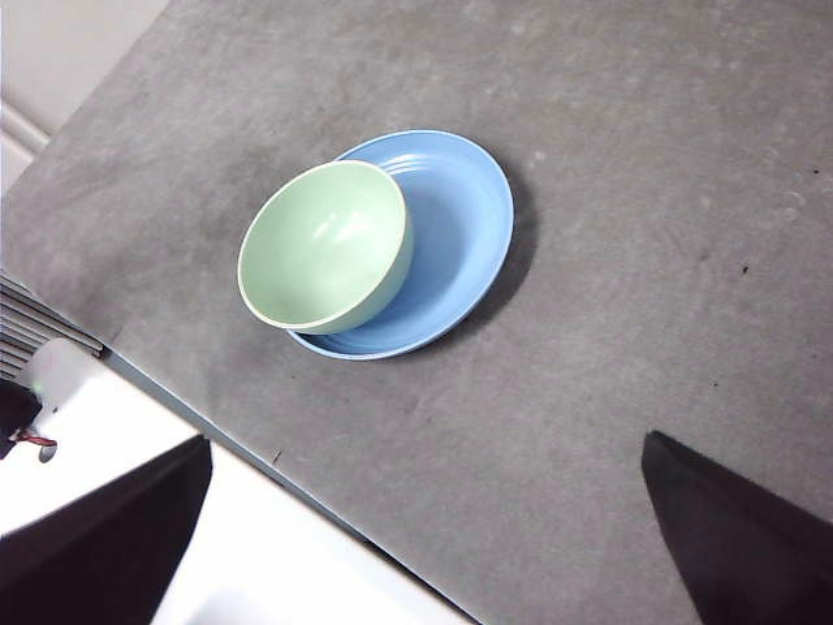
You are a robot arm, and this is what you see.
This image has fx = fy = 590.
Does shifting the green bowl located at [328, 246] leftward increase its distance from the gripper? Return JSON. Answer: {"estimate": true}
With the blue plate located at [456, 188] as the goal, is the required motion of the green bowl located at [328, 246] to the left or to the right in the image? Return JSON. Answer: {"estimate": "right"}
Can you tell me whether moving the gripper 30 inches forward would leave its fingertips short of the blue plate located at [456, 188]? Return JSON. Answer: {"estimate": false}
